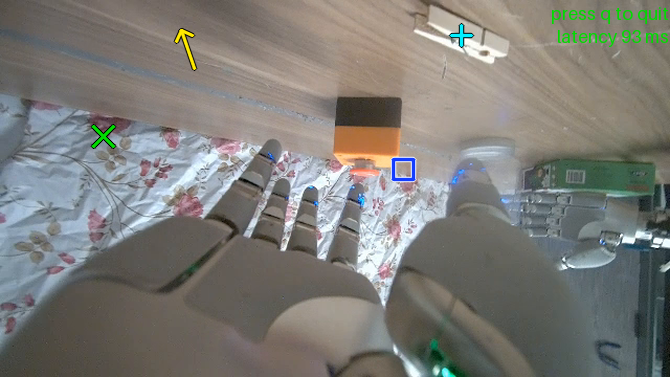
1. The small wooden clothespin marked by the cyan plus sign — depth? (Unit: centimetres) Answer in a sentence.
From the viewpoint of this photo, the small wooden clothespin marked by the cyan plus sign is 15.8 centimetres away.
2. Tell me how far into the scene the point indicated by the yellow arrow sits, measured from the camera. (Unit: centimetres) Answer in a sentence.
The range from the camera to the point indicated by the yellow arrow is 18.6 centimetres.
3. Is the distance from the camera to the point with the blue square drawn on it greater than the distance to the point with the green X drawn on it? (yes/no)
Yes
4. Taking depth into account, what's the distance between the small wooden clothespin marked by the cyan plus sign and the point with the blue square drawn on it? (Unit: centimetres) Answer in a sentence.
Straight-line distance, the small wooden clothespin marked by the cyan plus sign to the point with the blue square drawn on it: 55.9 centimetres.
